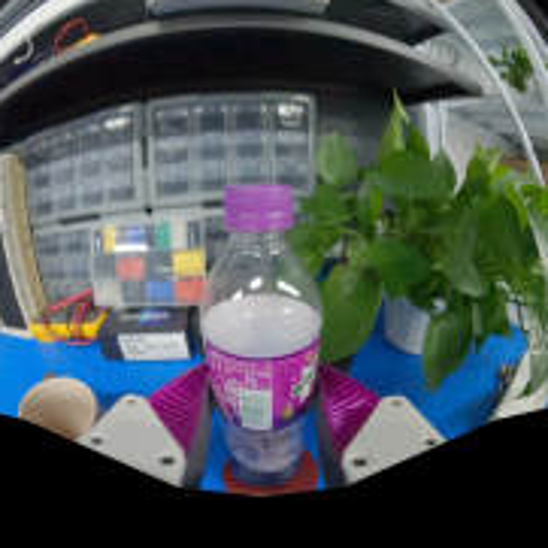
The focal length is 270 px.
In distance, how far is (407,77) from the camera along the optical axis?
0.329 meters

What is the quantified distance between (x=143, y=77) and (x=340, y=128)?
450 mm

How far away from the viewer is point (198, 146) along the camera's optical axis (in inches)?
14.44

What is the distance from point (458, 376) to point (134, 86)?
29.16 inches

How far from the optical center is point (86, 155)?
327 mm

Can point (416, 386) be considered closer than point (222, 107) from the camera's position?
Yes

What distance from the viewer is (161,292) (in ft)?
1.219

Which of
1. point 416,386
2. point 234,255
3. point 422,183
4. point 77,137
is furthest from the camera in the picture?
point 77,137

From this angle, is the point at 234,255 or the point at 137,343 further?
the point at 137,343

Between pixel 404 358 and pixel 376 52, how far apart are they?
44.4cm

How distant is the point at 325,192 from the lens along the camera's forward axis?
0.251 m

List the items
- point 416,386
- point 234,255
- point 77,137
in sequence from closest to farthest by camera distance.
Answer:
point 234,255 → point 416,386 → point 77,137

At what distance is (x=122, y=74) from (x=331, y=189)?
0.387 m

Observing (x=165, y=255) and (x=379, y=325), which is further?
(x=379, y=325)

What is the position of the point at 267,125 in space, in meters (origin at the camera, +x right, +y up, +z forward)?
(-0.007, 0.234, 0.374)

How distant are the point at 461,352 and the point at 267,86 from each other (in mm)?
586

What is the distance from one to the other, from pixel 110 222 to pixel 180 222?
117 millimetres

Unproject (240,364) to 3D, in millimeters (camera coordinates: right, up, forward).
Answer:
(-14, -39, 108)

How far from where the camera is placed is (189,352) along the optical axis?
13.71 inches

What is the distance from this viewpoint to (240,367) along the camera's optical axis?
108 mm

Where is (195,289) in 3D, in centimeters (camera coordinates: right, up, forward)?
(-11.6, -2.3, 38.0)

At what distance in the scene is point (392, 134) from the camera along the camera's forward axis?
0.255 m

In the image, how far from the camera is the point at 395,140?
255mm
